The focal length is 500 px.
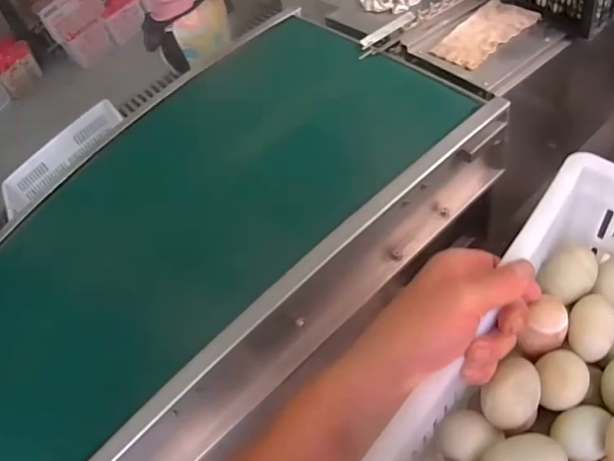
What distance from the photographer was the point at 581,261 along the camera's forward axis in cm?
36.1

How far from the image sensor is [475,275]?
0.297 m

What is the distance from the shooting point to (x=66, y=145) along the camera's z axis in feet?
5.151

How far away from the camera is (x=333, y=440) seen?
296mm

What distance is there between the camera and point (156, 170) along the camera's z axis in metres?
1.219
